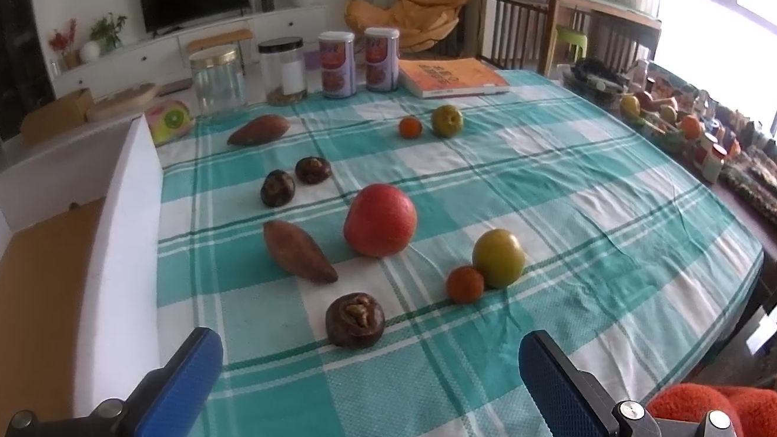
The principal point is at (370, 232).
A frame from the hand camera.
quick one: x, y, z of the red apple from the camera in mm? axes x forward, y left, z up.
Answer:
(309, -11, 6)
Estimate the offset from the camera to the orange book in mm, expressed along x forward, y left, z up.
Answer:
(669, -169, 302)
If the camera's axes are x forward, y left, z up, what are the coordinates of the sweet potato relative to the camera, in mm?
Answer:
(312, 61, -20)
